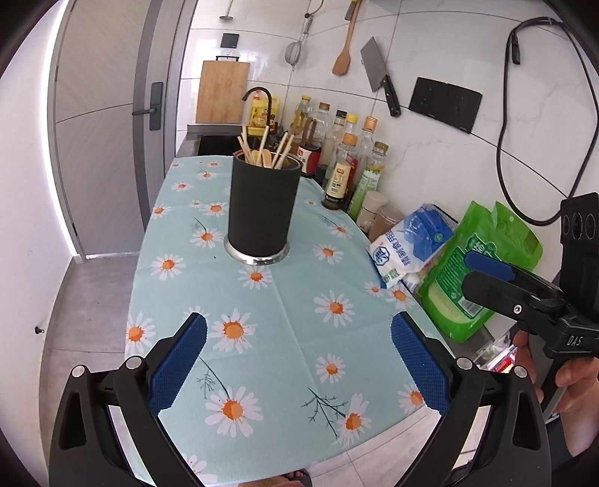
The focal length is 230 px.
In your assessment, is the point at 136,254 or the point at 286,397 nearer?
the point at 286,397

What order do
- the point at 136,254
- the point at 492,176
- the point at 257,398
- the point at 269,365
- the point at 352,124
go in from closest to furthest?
the point at 257,398
the point at 269,365
the point at 492,176
the point at 352,124
the point at 136,254

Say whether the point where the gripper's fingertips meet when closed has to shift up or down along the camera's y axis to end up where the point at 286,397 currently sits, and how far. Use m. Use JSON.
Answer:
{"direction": "down", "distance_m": 0.130}

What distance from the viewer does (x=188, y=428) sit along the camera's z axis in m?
0.164

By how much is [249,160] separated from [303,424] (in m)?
0.376

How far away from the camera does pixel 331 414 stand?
0.697 feet

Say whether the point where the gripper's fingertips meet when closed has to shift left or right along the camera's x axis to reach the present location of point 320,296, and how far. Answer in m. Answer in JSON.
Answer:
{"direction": "right", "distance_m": 0.031}

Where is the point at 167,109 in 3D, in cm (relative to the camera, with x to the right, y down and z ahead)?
(-72.0, -75.9, 91.7)

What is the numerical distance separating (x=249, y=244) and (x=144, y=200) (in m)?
1.274

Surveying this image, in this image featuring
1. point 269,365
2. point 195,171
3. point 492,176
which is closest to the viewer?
point 269,365

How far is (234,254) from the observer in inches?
15.03

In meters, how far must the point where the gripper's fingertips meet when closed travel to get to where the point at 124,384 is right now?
0.100

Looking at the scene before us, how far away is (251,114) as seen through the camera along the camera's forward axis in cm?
107.3

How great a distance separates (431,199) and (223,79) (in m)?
1.140

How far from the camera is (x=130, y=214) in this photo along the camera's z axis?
121.2 cm

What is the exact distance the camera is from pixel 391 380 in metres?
0.258

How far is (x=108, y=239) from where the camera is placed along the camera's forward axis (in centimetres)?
122.8

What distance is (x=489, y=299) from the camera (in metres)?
0.100

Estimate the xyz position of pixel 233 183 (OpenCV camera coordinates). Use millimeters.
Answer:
(-100, -100, 324)

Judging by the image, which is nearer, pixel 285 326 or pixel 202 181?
pixel 285 326

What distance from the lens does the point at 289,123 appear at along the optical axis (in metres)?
1.072

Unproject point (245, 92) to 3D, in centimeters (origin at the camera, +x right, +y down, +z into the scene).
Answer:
(-29.6, -84.5, 100.3)

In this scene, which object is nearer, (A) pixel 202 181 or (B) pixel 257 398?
(B) pixel 257 398

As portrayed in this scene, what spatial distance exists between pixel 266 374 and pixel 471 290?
0.228m

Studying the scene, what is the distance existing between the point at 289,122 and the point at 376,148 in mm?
782

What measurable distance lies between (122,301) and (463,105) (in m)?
1.753

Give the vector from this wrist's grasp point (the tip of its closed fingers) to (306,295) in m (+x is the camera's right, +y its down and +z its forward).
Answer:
(0.008, 0.034, 0.223)
